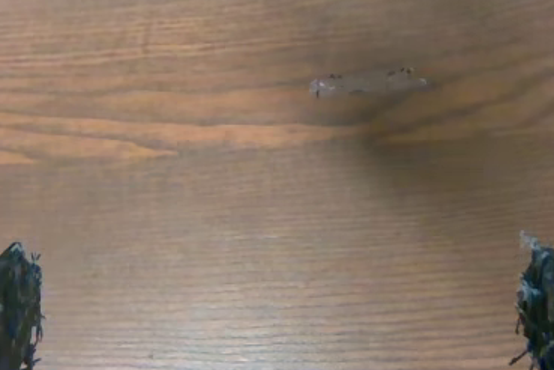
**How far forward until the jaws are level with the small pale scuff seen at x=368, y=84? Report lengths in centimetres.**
~25.6 centimetres.

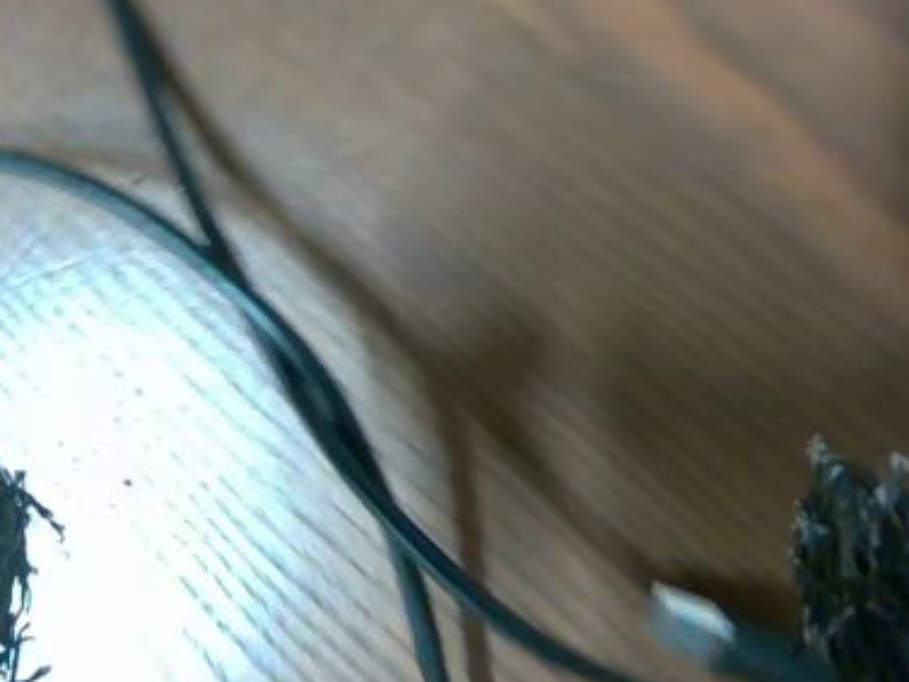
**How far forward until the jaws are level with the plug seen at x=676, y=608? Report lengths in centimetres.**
~4.2 centimetres.

